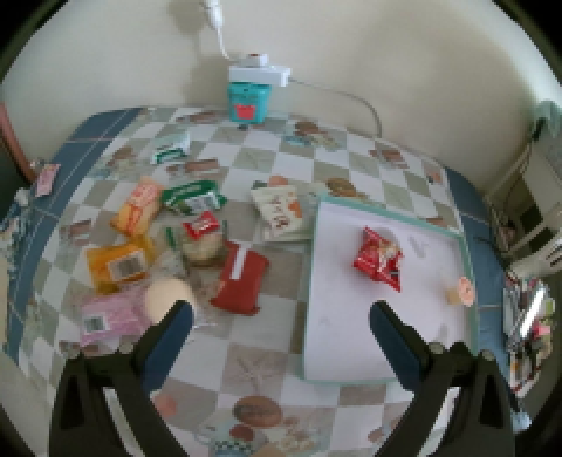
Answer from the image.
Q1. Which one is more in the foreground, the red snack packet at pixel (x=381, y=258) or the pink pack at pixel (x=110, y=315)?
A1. The pink pack is in front.

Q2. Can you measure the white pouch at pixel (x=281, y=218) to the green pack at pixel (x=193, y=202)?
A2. ~11.4 cm

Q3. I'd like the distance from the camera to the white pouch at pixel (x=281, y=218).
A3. Maybe 27.2 cm.

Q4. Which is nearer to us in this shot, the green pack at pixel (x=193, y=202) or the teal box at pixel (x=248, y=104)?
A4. The green pack sits closer.

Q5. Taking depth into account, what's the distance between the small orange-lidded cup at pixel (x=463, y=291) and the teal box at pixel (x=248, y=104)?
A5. Looks like 49.2 cm.

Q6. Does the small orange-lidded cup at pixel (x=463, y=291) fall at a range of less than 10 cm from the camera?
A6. no

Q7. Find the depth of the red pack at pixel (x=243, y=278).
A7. Maybe 22.1 cm.

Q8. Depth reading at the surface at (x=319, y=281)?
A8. 25.6 cm, roughly.

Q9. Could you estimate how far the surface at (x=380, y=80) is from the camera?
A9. Depth: 32.2 cm.

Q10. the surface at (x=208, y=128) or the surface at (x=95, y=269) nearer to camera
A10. Pretty sure it's the surface at (x=95, y=269).

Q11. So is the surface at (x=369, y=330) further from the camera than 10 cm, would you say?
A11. yes

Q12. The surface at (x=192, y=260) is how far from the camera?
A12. The surface at (x=192, y=260) sits about 25.0 cm away.

